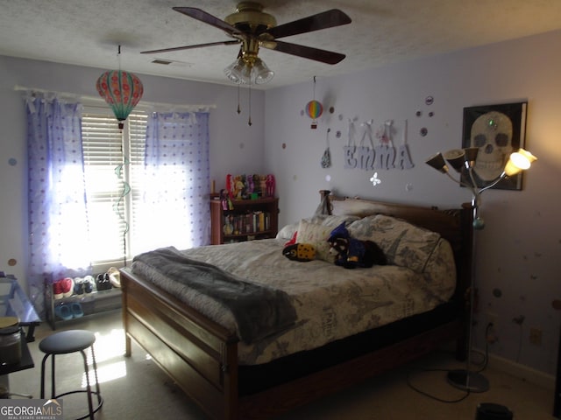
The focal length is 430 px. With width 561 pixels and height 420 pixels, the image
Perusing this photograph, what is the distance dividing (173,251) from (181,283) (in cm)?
82

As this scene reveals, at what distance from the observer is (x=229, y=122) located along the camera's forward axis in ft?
16.7

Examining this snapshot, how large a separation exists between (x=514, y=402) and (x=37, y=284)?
3967 millimetres

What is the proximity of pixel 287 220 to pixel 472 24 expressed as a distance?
3018mm

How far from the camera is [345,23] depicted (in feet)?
6.34

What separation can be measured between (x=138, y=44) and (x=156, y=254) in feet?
5.20

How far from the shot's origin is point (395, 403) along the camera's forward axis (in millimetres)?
2721

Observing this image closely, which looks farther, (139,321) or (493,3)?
(139,321)

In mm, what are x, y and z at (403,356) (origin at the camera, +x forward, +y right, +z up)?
(2873, 832, -992)

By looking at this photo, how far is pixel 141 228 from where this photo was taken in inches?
178

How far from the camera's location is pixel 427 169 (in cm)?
356

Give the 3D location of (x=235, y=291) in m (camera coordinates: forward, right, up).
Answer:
(2.37, -0.25, -0.46)

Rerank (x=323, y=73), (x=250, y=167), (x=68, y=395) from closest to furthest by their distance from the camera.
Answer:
(x=68, y=395) < (x=323, y=73) < (x=250, y=167)

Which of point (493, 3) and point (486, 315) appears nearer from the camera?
point (493, 3)

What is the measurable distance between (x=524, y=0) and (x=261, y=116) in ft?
11.4

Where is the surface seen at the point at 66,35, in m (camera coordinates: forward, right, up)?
(2.99, -1.51, 1.23)

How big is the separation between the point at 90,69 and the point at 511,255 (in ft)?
13.1

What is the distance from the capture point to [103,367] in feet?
10.4

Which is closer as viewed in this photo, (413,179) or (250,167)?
(413,179)

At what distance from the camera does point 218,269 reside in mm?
2867

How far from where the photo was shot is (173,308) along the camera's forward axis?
2.52 m

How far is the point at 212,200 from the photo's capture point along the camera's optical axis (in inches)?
193

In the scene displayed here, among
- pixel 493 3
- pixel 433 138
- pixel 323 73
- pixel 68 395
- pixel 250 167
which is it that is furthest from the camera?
pixel 250 167
